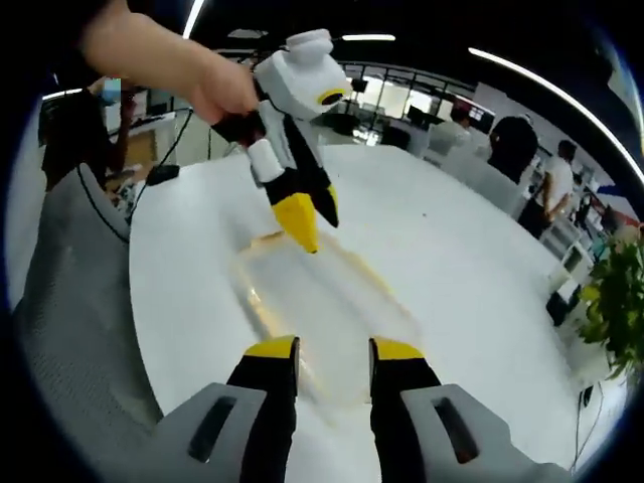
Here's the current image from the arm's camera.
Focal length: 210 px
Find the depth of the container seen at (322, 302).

About 25 centimeters from the camera.

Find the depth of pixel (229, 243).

About 30 centimeters from the camera.

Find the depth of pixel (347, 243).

About 35 centimeters from the camera.

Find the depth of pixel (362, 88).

About 378 centimeters from the camera.

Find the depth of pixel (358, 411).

About 16 centimeters from the camera.

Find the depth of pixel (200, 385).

About 14 centimeters from the camera.

